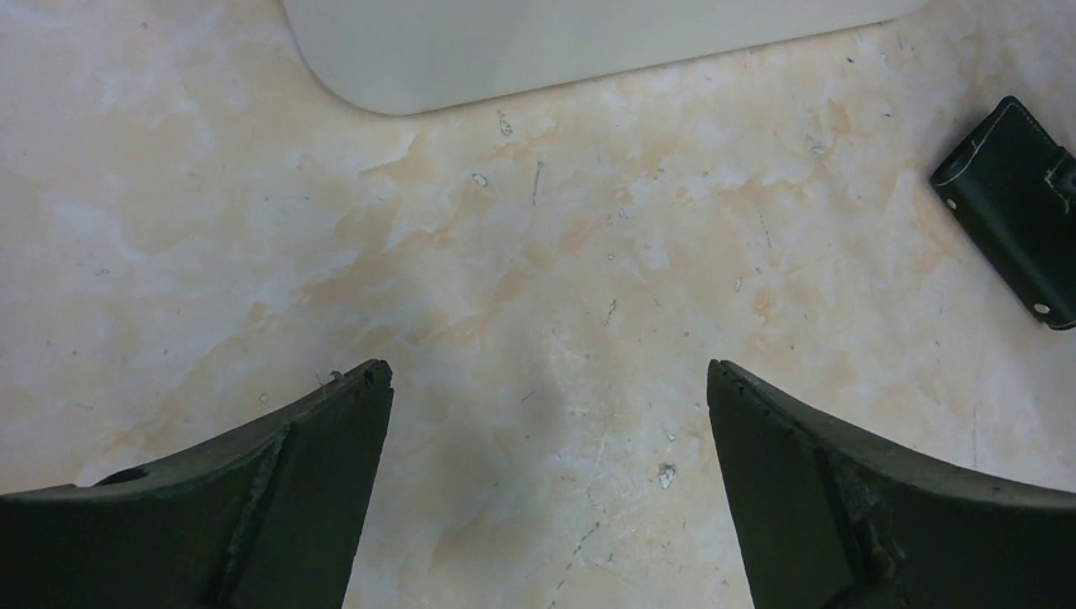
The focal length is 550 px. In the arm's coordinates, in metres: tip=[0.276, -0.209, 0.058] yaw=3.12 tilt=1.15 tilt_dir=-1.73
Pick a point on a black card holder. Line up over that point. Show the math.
Black card holder: pixel (1003, 180)
Where the gripper would land: (508, 391)
Offset right in the picture ≈ 0.250 m
Offset up in the picture ≈ 0.112 m
Picture right, in the arm's axes = (cos(yaw), sin(yaw)) = (cos(3.12), sin(3.12)) = (-1.000, 0.022)
Picture up, in the arm's axes = (-sin(yaw), cos(yaw)) = (-0.022, -1.000)
Move = offset right × picture right + offset up × picture up = 0.250 × (-1.000, 0.022) + 0.112 × (-0.022, -1.000) = (-0.252, -0.106) m
Goal = tip + move = (0.276, -0.209) + (-0.252, -0.106) = (0.024, -0.315) m
Distance to move = √((-0.252)² + (-0.106)²) = 0.273 m
Lined up already (within 0.02 m)? 0.273 ≥ 0.02, so no
